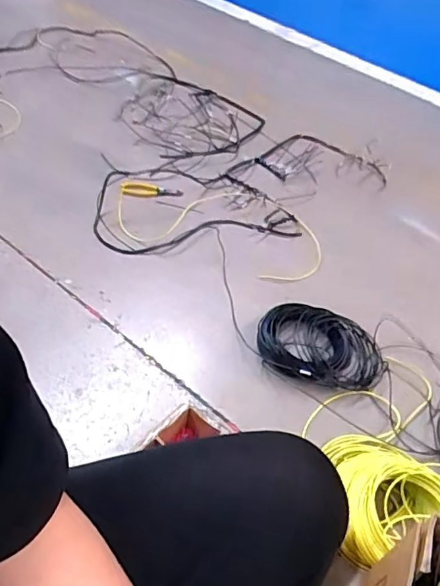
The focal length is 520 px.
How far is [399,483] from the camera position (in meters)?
0.874

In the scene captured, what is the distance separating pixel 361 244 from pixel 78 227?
761 millimetres

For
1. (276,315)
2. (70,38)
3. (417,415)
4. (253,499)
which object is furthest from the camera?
(70,38)

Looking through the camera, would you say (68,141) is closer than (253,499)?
No

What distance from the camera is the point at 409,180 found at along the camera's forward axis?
1.585m

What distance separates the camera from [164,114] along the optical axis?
1.703 m

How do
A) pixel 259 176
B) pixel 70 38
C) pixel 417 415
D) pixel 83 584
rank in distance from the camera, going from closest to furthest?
pixel 83 584 < pixel 417 415 < pixel 259 176 < pixel 70 38

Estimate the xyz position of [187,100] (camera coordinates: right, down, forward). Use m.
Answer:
(-0.107, -0.599, 1.740)

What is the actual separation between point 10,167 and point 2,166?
0.024 meters

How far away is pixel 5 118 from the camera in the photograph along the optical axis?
5.332 ft

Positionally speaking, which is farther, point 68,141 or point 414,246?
point 68,141

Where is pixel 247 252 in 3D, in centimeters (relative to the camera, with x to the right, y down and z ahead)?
(6.6, -9.8, 133.8)

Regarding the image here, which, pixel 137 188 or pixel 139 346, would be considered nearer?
pixel 139 346

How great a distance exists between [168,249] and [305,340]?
16.60 inches

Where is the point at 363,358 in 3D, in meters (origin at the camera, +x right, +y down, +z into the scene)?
(0.307, 0.142, 1.118)

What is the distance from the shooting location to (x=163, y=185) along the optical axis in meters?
1.453

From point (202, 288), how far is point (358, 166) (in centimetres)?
68.7

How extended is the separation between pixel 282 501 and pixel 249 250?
0.993 metres

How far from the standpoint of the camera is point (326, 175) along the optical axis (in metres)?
1.607

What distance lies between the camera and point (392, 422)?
1009 millimetres

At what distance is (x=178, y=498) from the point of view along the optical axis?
0.408 metres

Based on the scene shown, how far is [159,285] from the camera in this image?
1.227m

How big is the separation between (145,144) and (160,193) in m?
0.250
